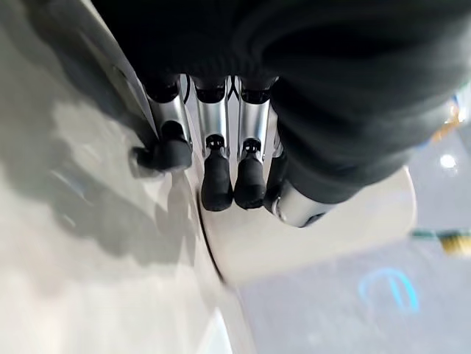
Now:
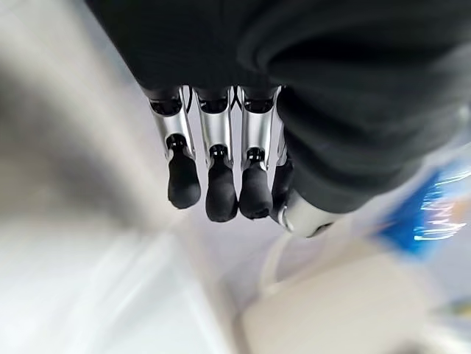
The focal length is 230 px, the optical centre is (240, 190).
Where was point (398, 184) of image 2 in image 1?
on the gripper
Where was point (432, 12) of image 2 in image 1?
on the gripper
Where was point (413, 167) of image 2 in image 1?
on the gripper
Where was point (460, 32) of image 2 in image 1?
on the gripper
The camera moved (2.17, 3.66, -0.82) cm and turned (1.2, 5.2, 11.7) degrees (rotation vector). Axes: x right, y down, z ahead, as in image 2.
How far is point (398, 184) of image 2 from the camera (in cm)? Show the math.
In image 1: it moves with the camera, so can't triangulate
Depth by eye ≈ 7.0 cm
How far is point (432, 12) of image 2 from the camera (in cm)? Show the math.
In image 1: it moves with the camera, so can't triangulate
Depth by eye ≈ 3.8 cm
